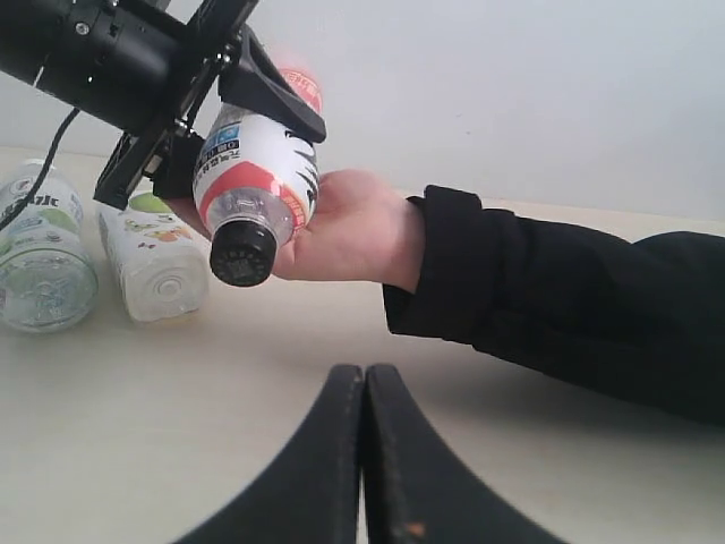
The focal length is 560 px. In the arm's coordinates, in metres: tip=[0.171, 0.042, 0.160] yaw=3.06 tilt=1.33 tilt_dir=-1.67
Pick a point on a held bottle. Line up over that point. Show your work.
Held bottle: pixel (252, 180)
Spot straight below the gripper: below the picture
Error right in the picture ≈ -0.046 m
Error up in the picture ≈ 0.142 m
Picture right, in the arm's axes = (cos(yaw), sin(yaw)) = (cos(3.06), sin(3.06)) = (-0.997, 0.082)
Picture up, in the arm's axes = (-sin(yaw), cos(yaw)) = (-0.082, -0.997)
Move = error right × picture right + error up × picture up = -0.046 × (-0.997, 0.082) + 0.142 × (-0.082, -0.997) = (0.034, -0.145) m
New position = tip + move = (0.171, 0.042) + (0.034, -0.145) = (0.205, -0.103) m
Distance to move = √(0.034² + (-0.145)²) = 0.149 m
Lined up before moving (within 0.02 m)? 0.149 ≥ 0.02, so no
